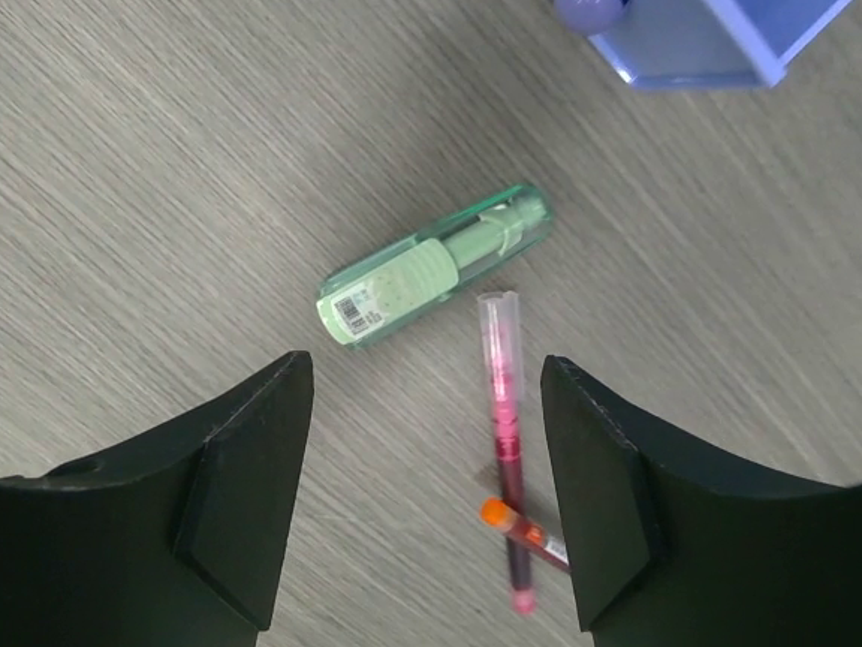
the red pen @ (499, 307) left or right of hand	Right.
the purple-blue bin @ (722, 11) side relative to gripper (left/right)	Right.
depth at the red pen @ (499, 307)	21 cm.
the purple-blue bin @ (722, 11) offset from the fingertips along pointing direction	4 cm.
